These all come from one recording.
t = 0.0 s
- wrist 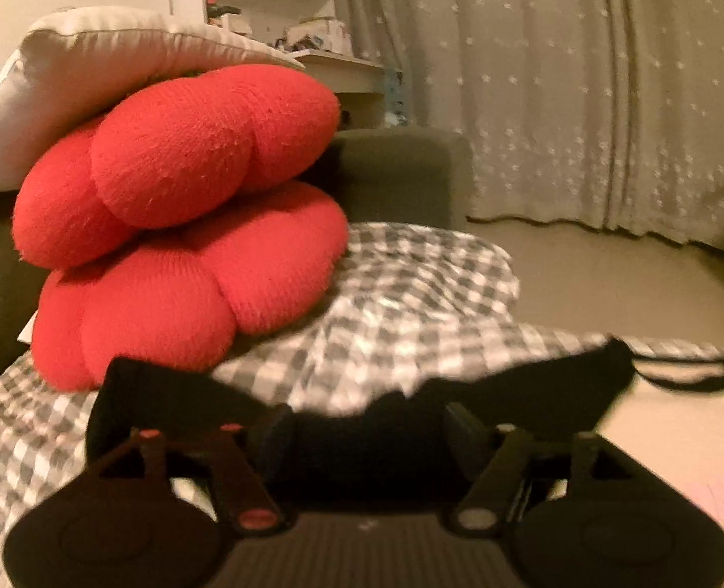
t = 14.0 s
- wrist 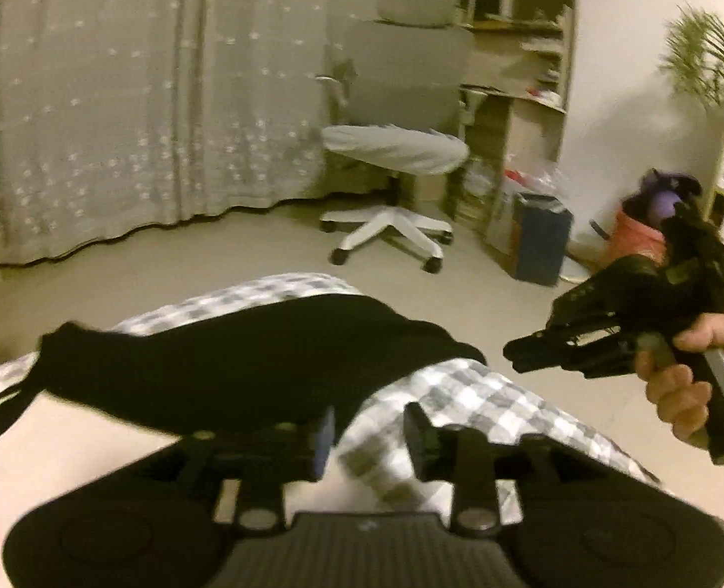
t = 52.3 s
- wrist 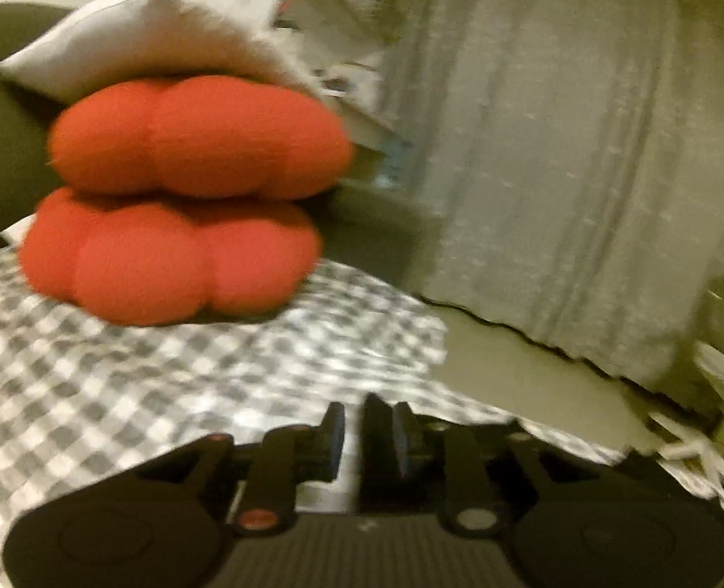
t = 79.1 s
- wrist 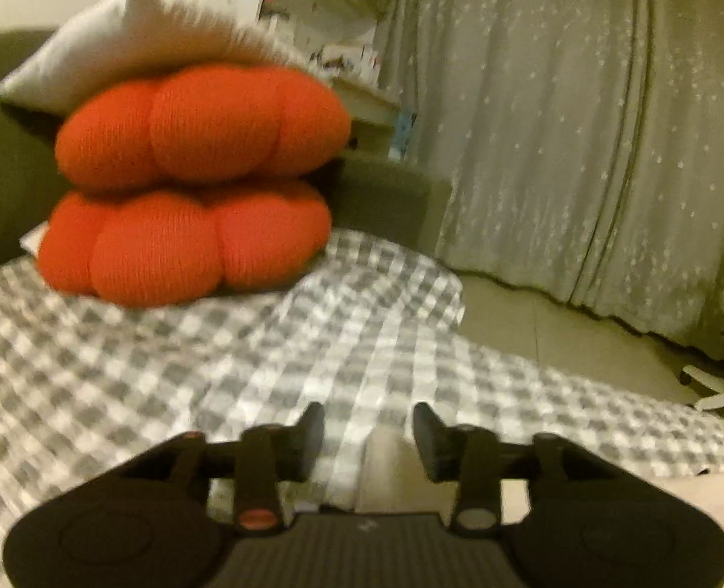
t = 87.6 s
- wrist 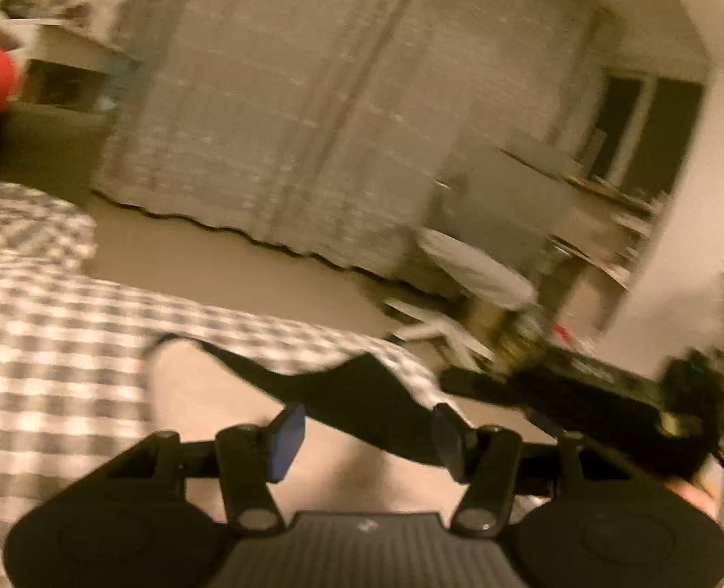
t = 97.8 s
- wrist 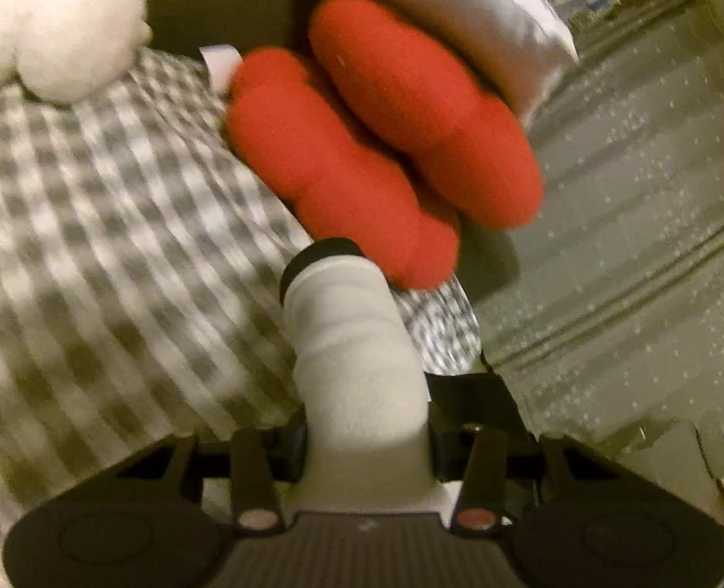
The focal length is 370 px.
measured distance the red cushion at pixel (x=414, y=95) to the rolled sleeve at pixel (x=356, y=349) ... 24.3 cm
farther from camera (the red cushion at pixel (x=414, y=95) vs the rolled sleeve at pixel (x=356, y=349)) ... the red cushion
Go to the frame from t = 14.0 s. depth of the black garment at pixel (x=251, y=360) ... 20.8 cm
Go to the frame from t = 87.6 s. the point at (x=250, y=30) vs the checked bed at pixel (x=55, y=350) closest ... the checked bed at pixel (x=55, y=350)
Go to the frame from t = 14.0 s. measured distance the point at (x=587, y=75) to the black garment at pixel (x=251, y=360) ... 185.8 cm
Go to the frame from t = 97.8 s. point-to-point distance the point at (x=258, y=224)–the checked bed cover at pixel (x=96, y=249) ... 14.3 cm
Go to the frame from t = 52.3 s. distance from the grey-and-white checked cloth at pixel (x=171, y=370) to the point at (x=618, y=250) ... 178.7 cm
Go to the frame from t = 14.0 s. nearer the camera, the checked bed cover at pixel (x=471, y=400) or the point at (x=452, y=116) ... the checked bed cover at pixel (x=471, y=400)
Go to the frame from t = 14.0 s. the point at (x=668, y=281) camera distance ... 19.1 cm
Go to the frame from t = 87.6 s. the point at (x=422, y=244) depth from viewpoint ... 137.1 cm
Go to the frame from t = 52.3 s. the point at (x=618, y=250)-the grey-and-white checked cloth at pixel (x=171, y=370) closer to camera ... the grey-and-white checked cloth at pixel (x=171, y=370)
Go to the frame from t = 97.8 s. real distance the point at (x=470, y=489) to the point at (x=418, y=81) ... 30.5 cm
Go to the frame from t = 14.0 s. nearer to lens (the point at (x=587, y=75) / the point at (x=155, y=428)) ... the point at (x=155, y=428)
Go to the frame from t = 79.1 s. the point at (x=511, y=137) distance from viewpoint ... 151.1 cm
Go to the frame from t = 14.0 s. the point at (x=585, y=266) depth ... 147.3 cm
